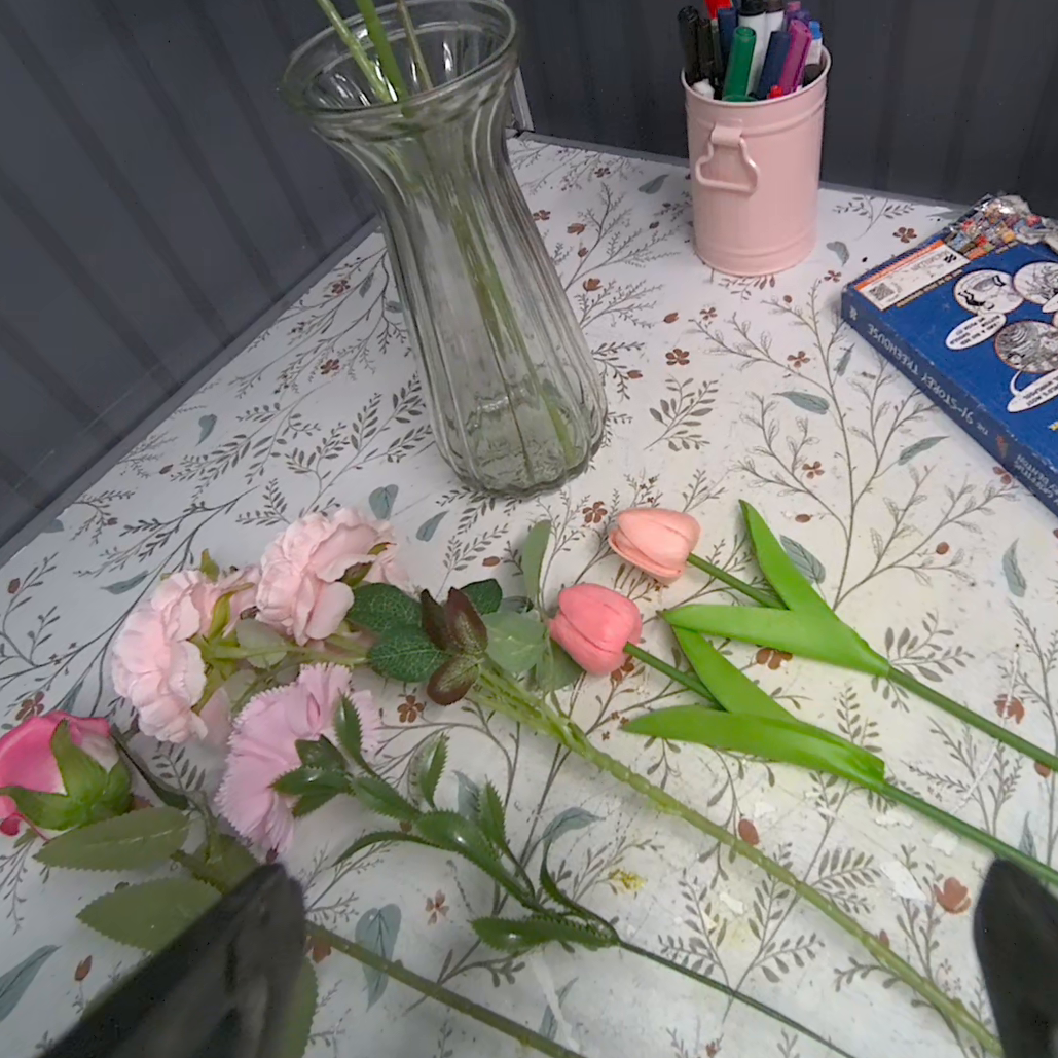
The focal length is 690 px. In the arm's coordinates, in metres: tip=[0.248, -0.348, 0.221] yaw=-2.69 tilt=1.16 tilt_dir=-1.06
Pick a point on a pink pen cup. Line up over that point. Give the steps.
Pink pen cup: pixel (751, 141)
Spot straight below the gripper: (715, 1029)
Error right in the image ~ 0.062 m
Error up in the image ~ 0.410 m
Image right, in the arm's axes = (cos(yaw), sin(yaw)) = (cos(-2.69), sin(-2.69)) = (-0.900, -0.436)
Image up, in the arm's axes = (-sin(yaw), cos(yaw)) = (0.436, -0.900)
Move = error right * image right + error up * image up = 0.062 * (-0.900, -0.436) + 0.410 * (0.436, -0.900) = (0.123, -0.396) m
Target = tip + move = (0.248, -0.348) + (0.123, -0.396) = (0.371, -0.744) m
Distance to move = sqrt(0.123**2 + (-0.396)**2) = 0.415 m
Lined up to begin with (within 0.02 m)? 0.415 >= 0.02, so no
